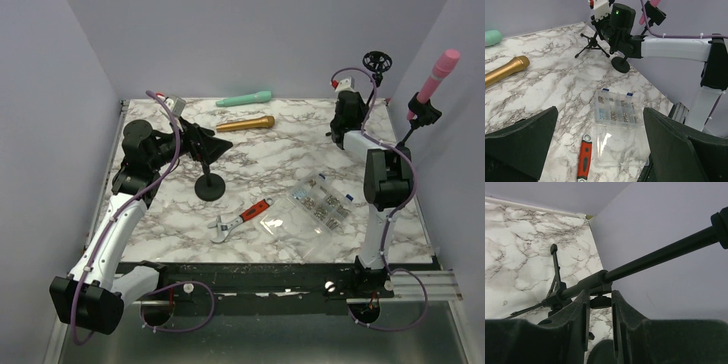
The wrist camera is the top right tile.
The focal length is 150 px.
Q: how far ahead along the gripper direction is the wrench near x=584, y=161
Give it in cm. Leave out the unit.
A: 4.1
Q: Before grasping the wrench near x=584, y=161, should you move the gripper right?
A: no
